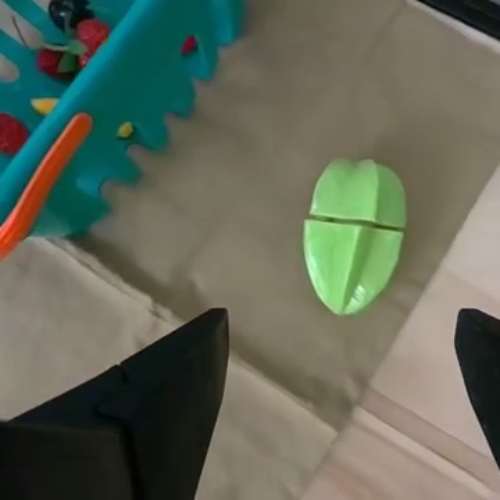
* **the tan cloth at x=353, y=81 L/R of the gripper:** right
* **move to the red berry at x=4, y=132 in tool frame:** left: 19 cm, up: 3 cm, forward: 17 cm
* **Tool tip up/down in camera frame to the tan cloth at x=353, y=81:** up
